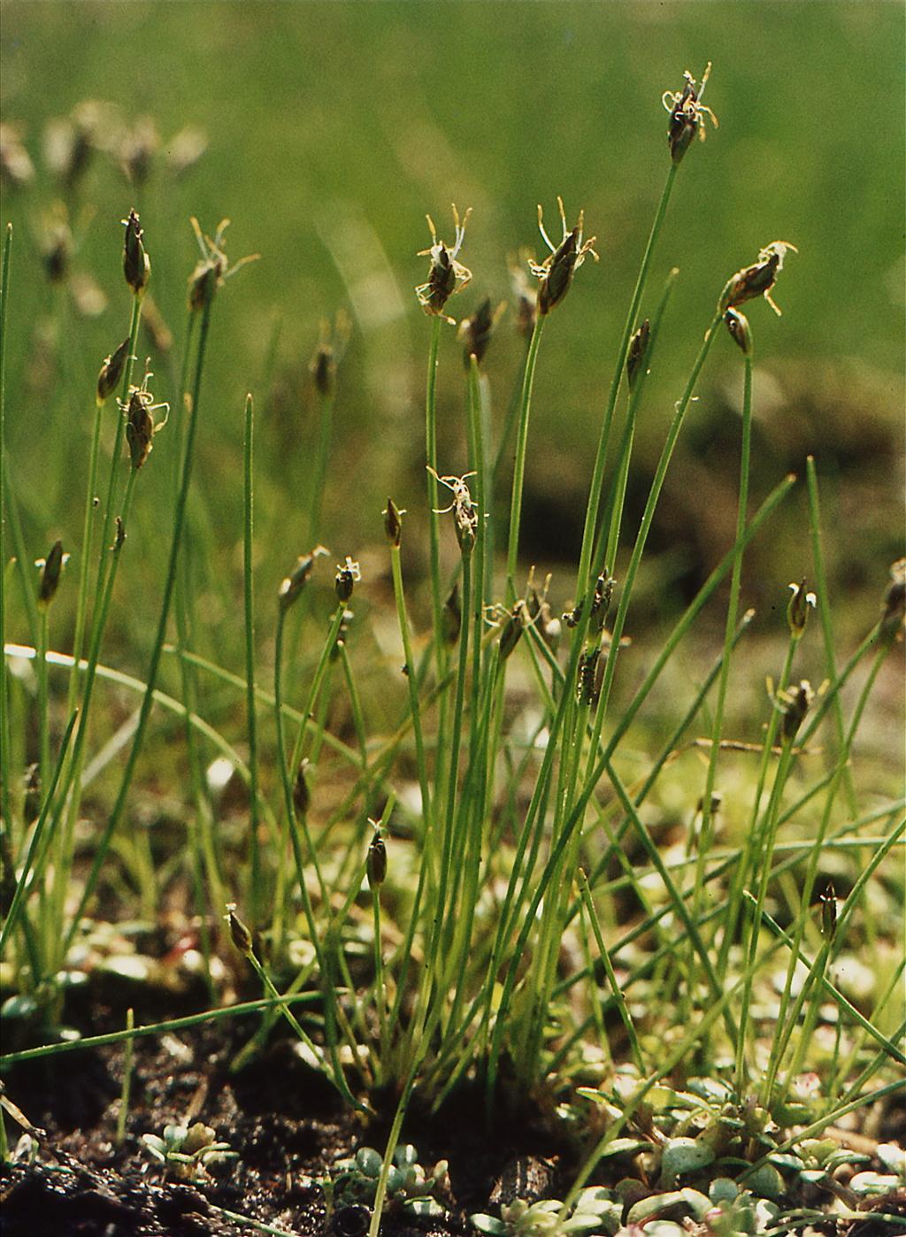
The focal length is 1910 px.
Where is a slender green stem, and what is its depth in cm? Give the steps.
Location: (156, 647)
Edge pixels: (62, 954), (211, 306)
Apparent span = sqrt((211 - 62)^2 + (954 - 306)^2) = 665 px
True span ≈ 4.3 cm
Distance = focal length * true span / apparent span = 1910 * 4.3 / 665 = 12.4 cm
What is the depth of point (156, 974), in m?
0.14
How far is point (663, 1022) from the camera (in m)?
0.14
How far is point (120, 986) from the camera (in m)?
0.14
